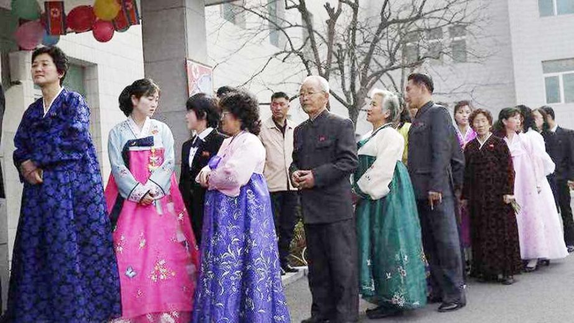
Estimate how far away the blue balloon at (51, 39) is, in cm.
641.8
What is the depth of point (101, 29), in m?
6.422
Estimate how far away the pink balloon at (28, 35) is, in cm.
614.5
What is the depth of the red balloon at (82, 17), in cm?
639.8
